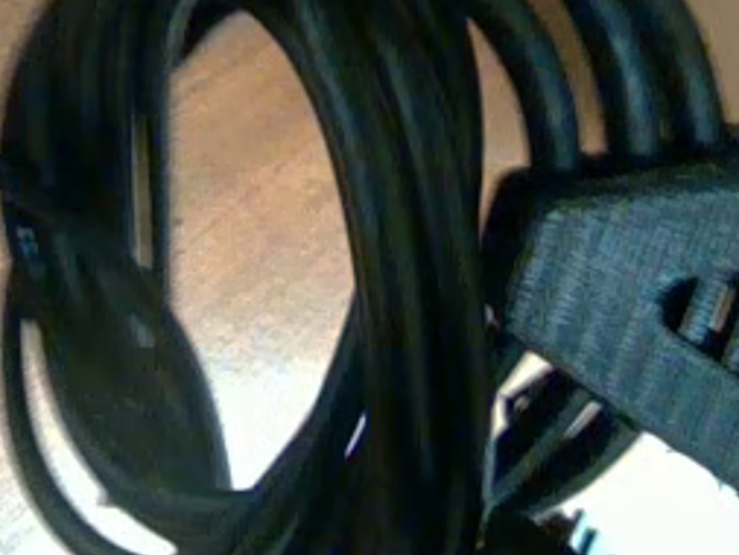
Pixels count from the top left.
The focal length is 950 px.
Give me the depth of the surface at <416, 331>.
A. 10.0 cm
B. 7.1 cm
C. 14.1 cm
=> A. 10.0 cm
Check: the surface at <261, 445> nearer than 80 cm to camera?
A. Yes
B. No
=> A. Yes
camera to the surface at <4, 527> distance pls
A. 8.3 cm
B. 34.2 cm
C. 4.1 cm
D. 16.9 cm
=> B. 34.2 cm
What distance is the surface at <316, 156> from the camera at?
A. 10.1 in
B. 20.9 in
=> B. 20.9 in
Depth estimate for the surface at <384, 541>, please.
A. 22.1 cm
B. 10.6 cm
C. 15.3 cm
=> B. 10.6 cm
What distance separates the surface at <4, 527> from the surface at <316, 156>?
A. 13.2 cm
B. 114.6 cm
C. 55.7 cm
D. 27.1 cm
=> D. 27.1 cm
